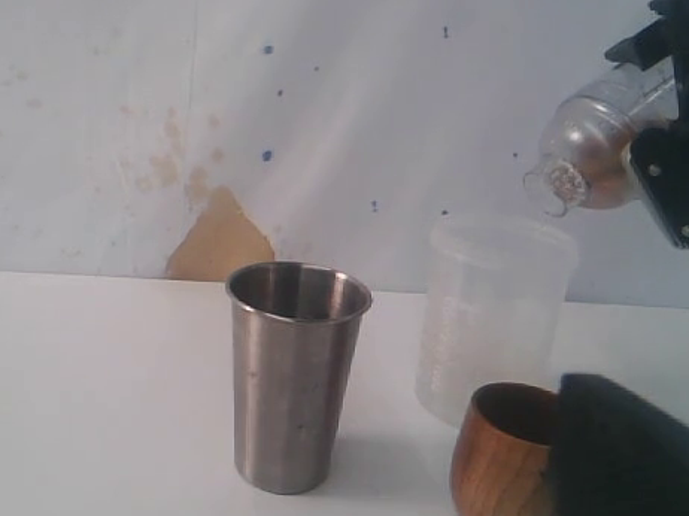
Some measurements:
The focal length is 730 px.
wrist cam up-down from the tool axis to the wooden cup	Down by 21 cm
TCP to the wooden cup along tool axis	21 cm
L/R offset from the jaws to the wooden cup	Right by 13 cm
